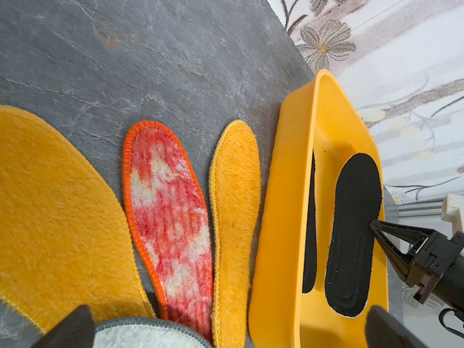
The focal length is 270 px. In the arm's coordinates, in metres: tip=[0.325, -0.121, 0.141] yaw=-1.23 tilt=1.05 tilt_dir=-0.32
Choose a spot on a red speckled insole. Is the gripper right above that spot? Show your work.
Red speckled insole: at (166, 210)
Going straight down, the gripper lands at: (99, 290)
Offset right in the picture: about 0.048 m
Offset up in the picture: about 0.054 m
Picture right, in the arm's axes = (cos(yaw), sin(yaw)) = (cos(-1.23), sin(-1.23)) = (0.334, -0.942)
Picture up, in the arm's axes = (-sin(yaw), cos(yaw)) = (0.942, 0.334)
Move = offset right * picture right + offset up * picture up = 0.048 * (0.334, -0.942) + 0.054 * (0.942, 0.334) = (0.067, -0.027) m
Target = tip + move = (0.325, -0.121) + (0.067, -0.027) = (0.392, -0.148) m
Length of the move = sqrt(0.067^2 + (-0.027)^2) = 0.072 m
Lined up (within 0.02 m)? 0.072 >= 0.02, so no
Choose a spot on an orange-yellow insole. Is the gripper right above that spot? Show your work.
Orange-yellow insole: at (34, 210)
Going straight down, the gripper lands at: (99, 290)
Offset right in the picture: about -0.042 m
Offset up in the picture: about 0.044 m
Picture right, in the arm's axes = (cos(yaw), sin(yaw)) = (cos(-1.23), sin(-1.23)) = (0.334, -0.942)
Picture up, in the arm's axes = (-sin(yaw), cos(yaw)) = (0.942, 0.334)
Move = offset right * picture right + offset up * picture up = -0.042 * (0.334, -0.942) + 0.044 * (0.942, 0.334) = (0.027, 0.054) m
Target = tip + move = (0.325, -0.121) + (0.027, 0.054) = (0.352, -0.067) m
Length of the move = sqrt(0.027^2 + 0.054^2) = 0.060 m
Lined up (within 0.02 m)? 0.060 >= 0.02, so no
